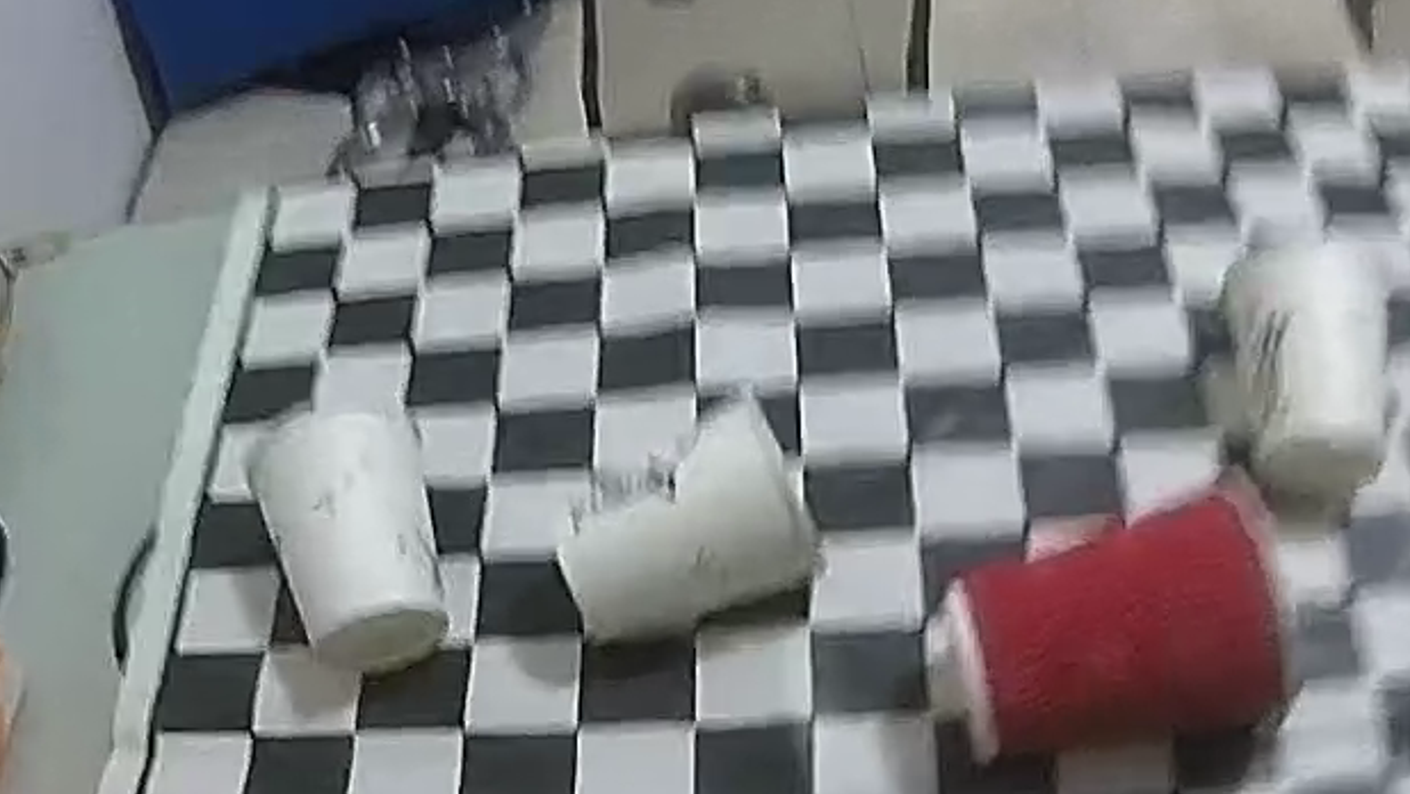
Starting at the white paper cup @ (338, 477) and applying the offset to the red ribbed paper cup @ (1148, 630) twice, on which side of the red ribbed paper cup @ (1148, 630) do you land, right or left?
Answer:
right
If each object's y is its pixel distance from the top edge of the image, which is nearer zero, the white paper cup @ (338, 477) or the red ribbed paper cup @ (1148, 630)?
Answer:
the white paper cup
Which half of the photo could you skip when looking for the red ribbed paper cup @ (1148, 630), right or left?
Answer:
left
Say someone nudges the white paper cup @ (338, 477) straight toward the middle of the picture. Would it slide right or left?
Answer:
right
